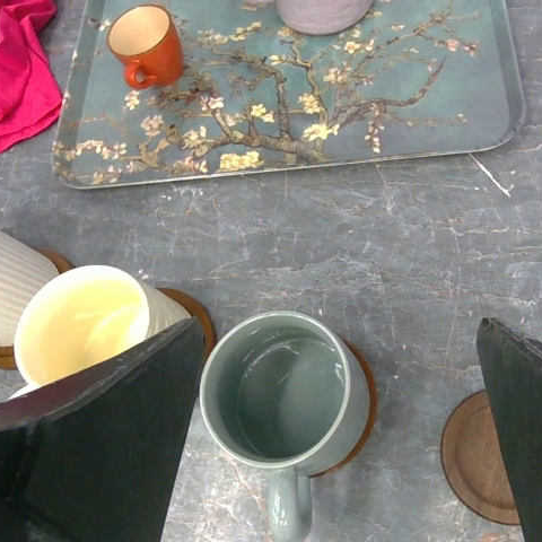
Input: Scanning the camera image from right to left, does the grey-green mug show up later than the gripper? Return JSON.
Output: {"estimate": "yes"}
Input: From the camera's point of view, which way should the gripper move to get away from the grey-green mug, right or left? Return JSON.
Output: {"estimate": "right"}
